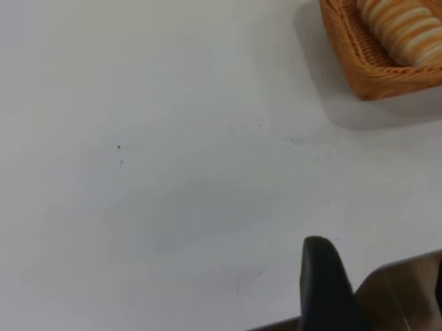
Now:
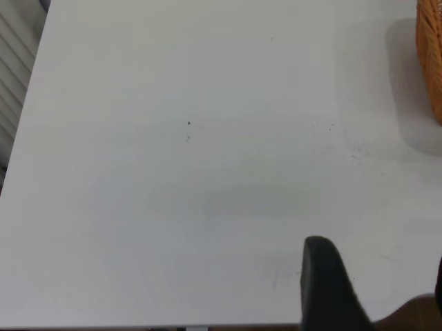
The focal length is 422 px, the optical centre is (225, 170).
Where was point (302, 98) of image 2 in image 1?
[227, 99]
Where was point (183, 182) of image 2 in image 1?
[124, 209]
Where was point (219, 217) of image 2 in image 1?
[169, 237]
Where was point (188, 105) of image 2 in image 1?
[113, 128]
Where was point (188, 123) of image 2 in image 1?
[118, 147]
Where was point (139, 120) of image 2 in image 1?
[63, 154]
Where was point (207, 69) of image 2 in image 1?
[125, 87]
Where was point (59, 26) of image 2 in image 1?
out of view
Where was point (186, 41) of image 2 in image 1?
[97, 62]
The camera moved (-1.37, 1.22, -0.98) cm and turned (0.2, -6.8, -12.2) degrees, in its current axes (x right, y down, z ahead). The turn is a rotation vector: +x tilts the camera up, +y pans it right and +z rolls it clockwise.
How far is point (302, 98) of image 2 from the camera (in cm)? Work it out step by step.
Same point in image 1: (227, 99)
Lens distortion: small
Corrected for the turn = (227, 99) rotated by (-0.2, 6.8, 12.2) degrees = (292, 107)
Disparity in x = 292 - 302 = -10 px
Pixels from centre = 292 - 225 = 67 px
Depth = (focal length × move right - pixels from centre × move ahead) / disparity = (422 × (-1.37) - 67 × (-0.98)) / (-10) = (-578.14 - (-65.66)) / (-10) = -512.48 / (-10) = 51.2 cm
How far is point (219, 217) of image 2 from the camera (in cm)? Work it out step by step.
Same point in image 1: (169, 237)
Lens distortion: small
Corrected for the turn = (169, 237) rotated by (-0.2, 6.8, 12.2) degrees = (206, 230)
Disparity in x = 206 - 219 = -13 px
Pixels from centre = 206 - 225 = -19 px
Depth = (focal length × move right - pixels from centre × move ahead) / disparity = (422 × (-1.37) - (-19) × (-0.98)) / (-13) = (-578.14 - 18.62) / (-13) = -596.76 / (-13) = 45.9 cm
